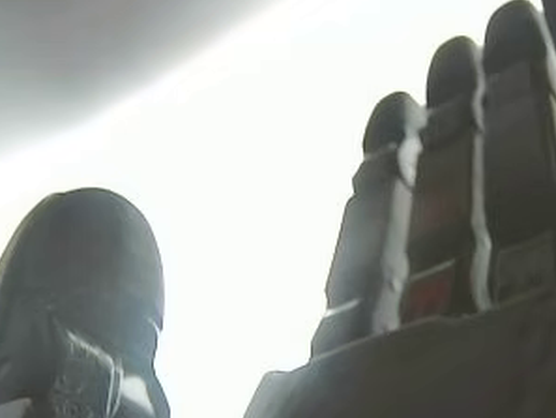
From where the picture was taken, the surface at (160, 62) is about 0.329 m away.
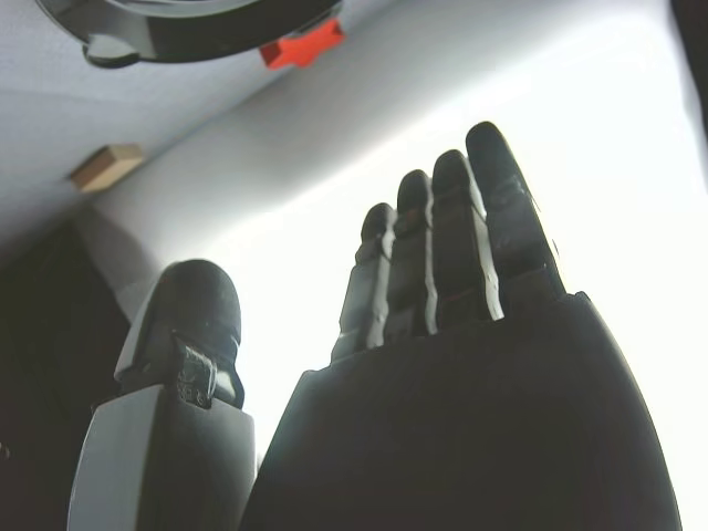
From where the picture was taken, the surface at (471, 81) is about 0.293 m away.
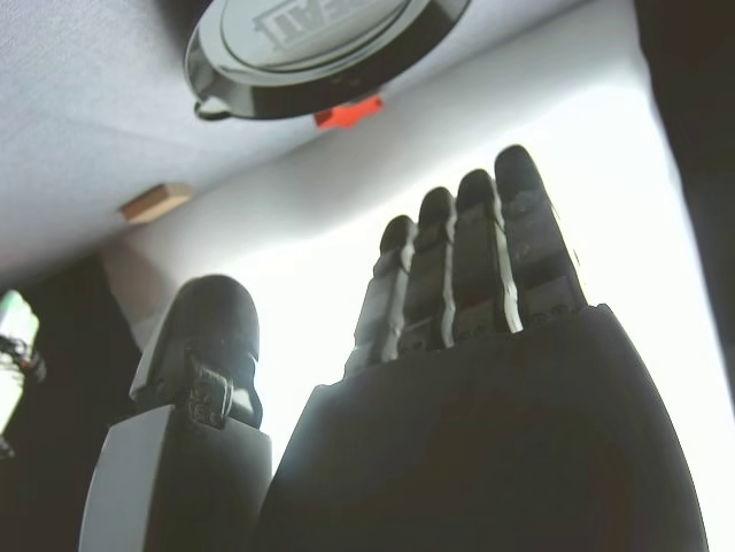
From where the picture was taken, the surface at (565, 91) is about 0.334 m away.
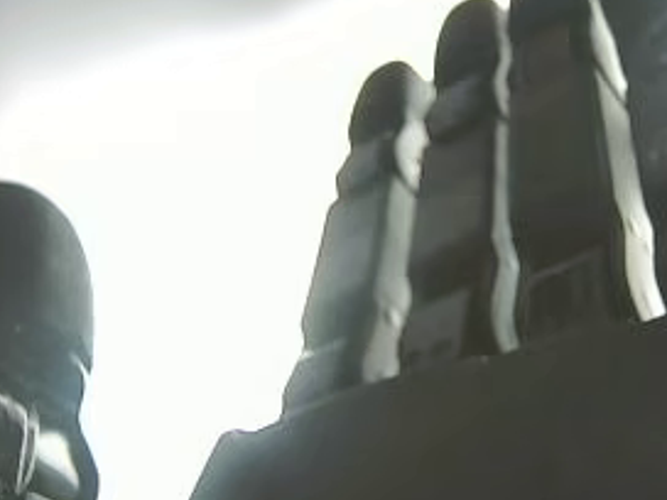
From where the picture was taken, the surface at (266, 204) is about 0.422 m away.
